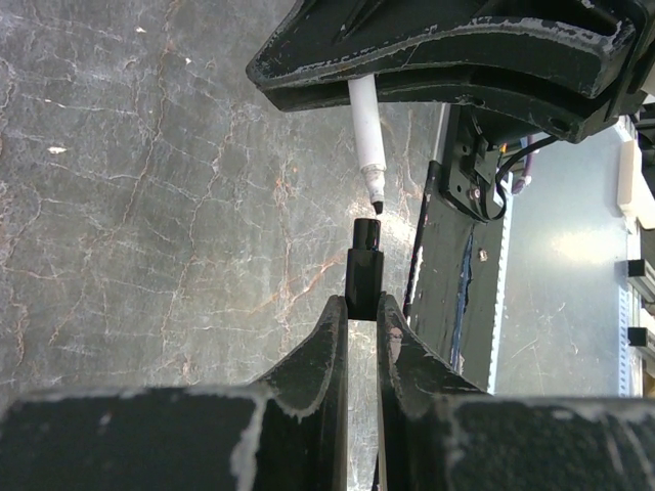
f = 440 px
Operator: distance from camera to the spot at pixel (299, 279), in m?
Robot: 0.261 m
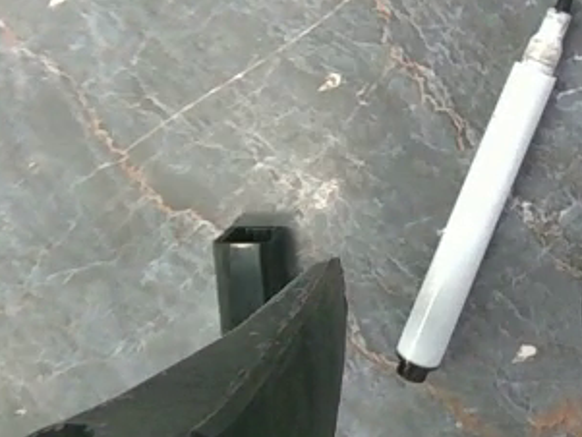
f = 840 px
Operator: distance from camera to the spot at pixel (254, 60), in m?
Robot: 0.176 m
